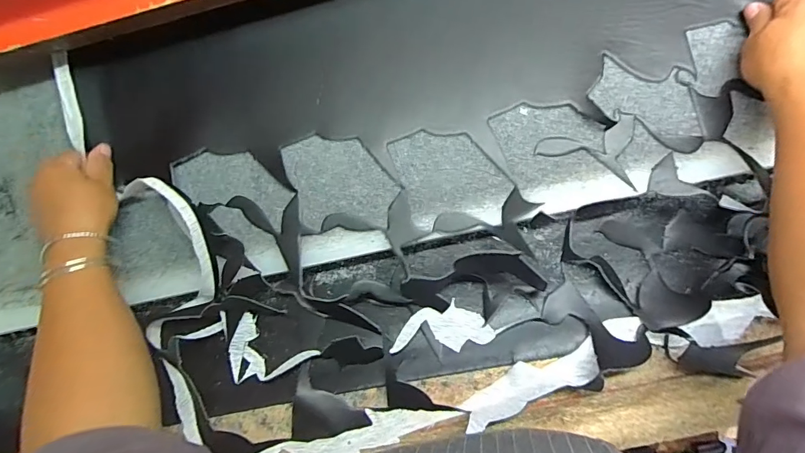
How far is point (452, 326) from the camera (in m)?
0.452
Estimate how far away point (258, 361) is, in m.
0.459
